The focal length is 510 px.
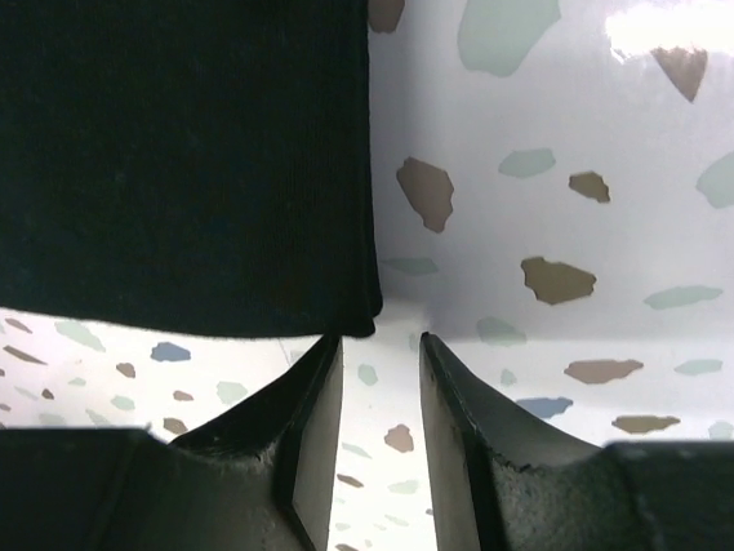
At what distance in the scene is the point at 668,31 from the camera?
85 millimetres

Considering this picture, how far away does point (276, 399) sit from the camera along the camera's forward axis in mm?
94

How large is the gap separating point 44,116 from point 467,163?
0.092 meters

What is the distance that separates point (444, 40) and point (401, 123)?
19mm

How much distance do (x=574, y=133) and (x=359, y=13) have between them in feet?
0.158

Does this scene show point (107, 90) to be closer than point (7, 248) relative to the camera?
Yes

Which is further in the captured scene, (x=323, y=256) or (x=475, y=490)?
(x=323, y=256)

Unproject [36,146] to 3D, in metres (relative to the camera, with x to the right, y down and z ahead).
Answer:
(-0.075, -0.029, 0.117)

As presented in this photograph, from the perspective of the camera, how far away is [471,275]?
0.133 meters

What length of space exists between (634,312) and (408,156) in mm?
72

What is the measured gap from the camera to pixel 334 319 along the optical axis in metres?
0.142

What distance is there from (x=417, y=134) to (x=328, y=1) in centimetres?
3.2

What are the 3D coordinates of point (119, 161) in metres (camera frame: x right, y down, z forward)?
(-0.056, -0.026, 0.117)

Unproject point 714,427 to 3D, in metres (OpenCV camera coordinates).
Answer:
(0.109, 0.048, 0.153)

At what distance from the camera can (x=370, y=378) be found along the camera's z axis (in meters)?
0.176

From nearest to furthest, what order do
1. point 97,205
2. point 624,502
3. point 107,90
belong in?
point 624,502 < point 107,90 < point 97,205

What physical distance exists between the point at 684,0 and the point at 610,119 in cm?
2.2

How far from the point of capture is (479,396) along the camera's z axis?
95mm

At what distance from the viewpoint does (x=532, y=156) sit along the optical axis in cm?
10.7

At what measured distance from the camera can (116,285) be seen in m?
0.145

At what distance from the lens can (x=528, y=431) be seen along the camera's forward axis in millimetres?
77

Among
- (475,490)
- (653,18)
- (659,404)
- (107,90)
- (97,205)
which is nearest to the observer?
(475,490)

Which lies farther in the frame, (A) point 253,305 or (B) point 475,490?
(A) point 253,305
